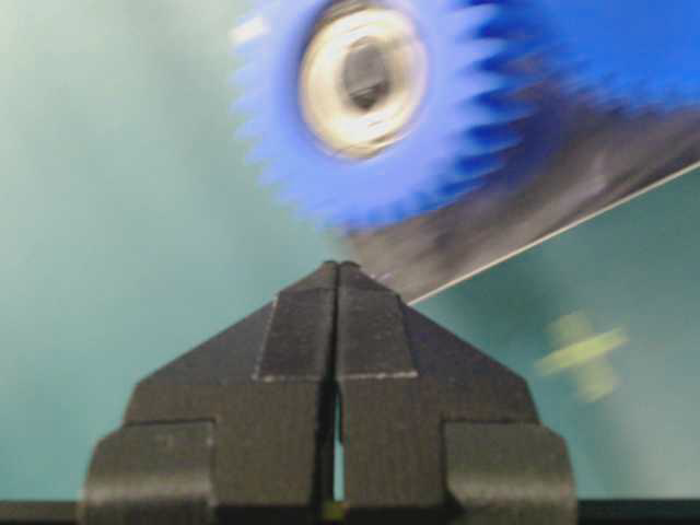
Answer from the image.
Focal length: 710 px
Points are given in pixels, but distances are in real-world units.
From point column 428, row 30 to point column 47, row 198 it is 8.0 inches.
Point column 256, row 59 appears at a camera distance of 6.3 inches.
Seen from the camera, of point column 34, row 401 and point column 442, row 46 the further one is point column 34, row 401.
